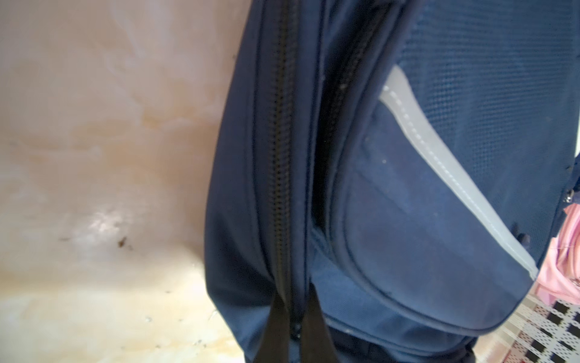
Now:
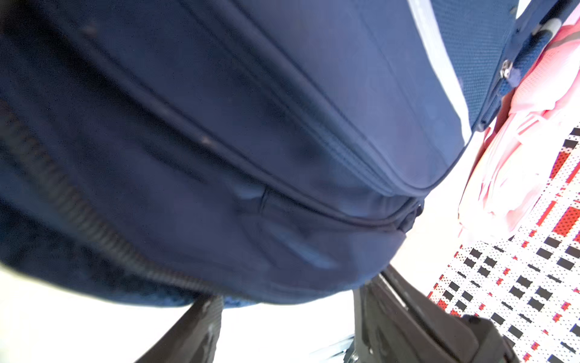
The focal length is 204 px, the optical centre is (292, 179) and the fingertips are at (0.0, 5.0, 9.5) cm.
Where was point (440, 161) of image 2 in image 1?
[510, 299]
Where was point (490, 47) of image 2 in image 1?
[549, 193]
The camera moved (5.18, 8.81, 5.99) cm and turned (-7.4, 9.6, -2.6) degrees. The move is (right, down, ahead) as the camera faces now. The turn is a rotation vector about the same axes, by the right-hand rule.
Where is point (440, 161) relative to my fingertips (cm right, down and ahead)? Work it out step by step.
Match in image 1: (510, 299)
Lens distortion: small, but non-square pixels can throw off triangulation
Depth by eye ≈ 14.0 cm
Right of the camera ≈ 10.3 cm
Down from the camera ≈ -1.1 cm
From the fingertips = (right, down, depth) − fingertips = (10.3, -1.1, 14.0) − (0.0, 5.0, 9.5) = (10.3, -6.1, 4.5) cm
Would closing now pinch that exact spot? no
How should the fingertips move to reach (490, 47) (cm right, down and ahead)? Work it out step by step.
Match in image 1: (549, 193)
Lens distortion: small
With the camera's turn undone = (549, 193) rotated by (7.4, -9.6, 2.6) degrees = (475, 175)
Parallax in y = 175 − 47 = 128 px
Pixels from centre = 175 − 179 = -4 px
Depth = (focal length × move down − pixels from centre × move ahead) ÷ parallax = (204 × 8.81 − (-4) × 5.99) ÷ 128 = (1797.24 − (-23.96)) ÷ 128 = 1821.2 ÷ 128 = 14.2 cm
Right of the camera ≈ 13.9 cm
Down from the camera ≈ -8.6 cm
From the fingertips = (right, down, depth) − fingertips = (13.9, -8.6, 14.2) − (0.0, 5.0, 9.5) = (13.9, -13.6, 4.7) cm
Would closing now pinch that exact spot? no
